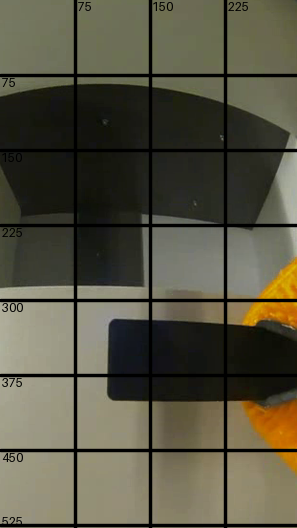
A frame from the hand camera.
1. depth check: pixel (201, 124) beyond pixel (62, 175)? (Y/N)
N
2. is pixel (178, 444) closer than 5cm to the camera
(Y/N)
N
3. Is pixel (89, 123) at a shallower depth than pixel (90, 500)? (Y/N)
N
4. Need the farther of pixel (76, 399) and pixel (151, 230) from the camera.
pixel (151, 230)
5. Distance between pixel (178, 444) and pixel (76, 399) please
approximately 6cm
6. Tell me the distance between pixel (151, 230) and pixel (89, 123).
approximately 23cm
